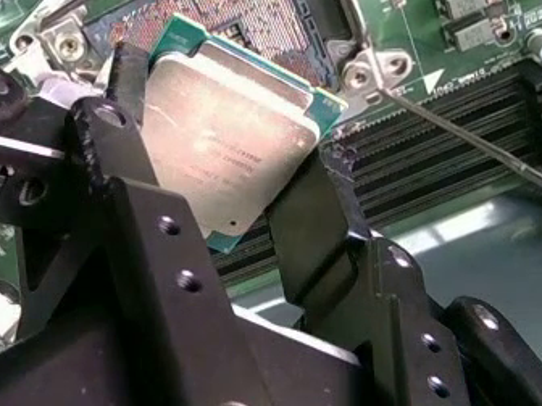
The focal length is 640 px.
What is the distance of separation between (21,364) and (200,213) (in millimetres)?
91

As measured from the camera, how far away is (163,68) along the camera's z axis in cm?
13.2

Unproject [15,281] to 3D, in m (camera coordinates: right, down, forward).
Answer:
(-0.091, 0.028, 0.221)

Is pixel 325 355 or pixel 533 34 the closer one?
pixel 325 355

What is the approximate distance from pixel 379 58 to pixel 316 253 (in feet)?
0.27

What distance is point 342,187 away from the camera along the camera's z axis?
138mm

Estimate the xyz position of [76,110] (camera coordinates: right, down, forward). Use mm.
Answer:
(-35, -17, 111)

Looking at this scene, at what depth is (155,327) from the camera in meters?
0.07

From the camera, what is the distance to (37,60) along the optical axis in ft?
0.54

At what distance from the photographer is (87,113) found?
4.30 inches

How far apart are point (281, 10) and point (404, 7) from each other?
3.6 cm

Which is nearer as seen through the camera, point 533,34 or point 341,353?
point 341,353

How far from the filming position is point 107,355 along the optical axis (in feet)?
0.24

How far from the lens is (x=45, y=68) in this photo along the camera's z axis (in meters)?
0.17

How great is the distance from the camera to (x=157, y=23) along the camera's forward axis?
0.566 ft

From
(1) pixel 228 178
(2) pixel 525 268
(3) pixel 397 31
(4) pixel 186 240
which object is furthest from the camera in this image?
(2) pixel 525 268

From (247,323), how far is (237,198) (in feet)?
0.21
